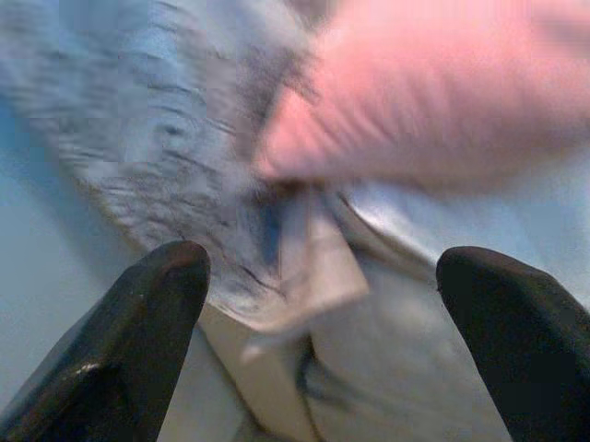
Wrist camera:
- Need depth of pixel <445, 84> from the camera.
- Approximately 25.0 cm
- How far do you reckon pixel <39, 222> is from pixel <470, 81>?
- Approximately 35.9 cm
- Report the depth value at pixel <470, 81>.
- Approximately 24.3 cm
- Give me the depth of pixel <39, 222>.
- Approximately 32.4 cm
- is pixel <154, 138> closer than 51 cm to the camera
- Yes
